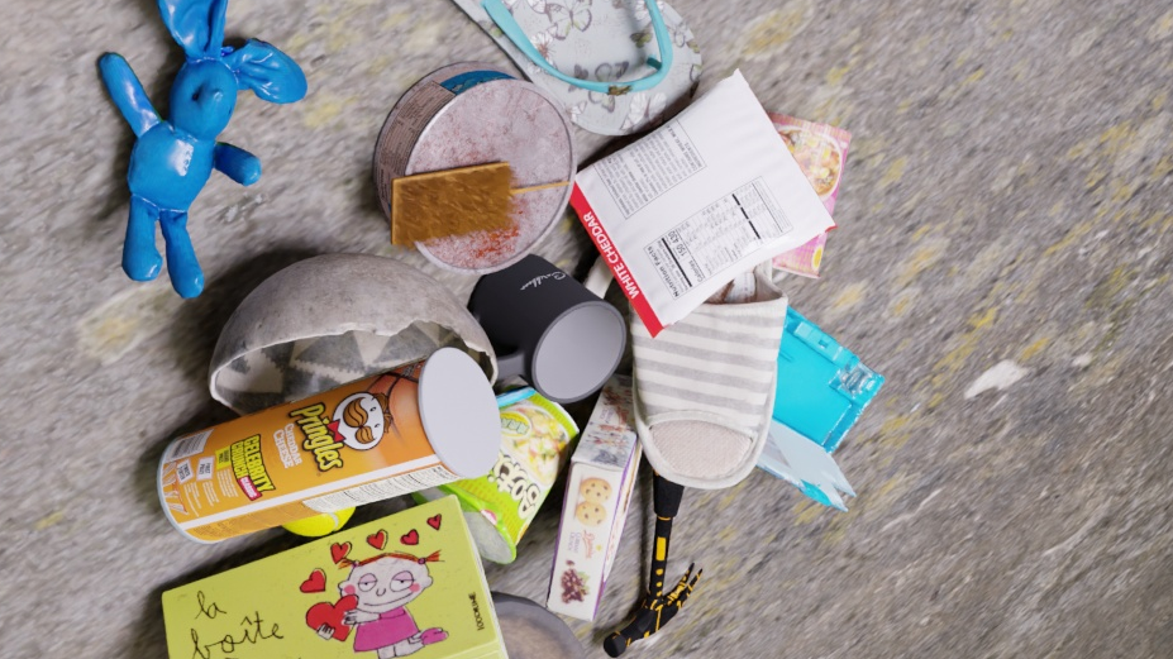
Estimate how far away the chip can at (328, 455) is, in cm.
70.6
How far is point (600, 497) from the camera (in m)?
0.897
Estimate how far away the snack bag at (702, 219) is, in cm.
80.0
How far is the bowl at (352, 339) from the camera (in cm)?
72.9
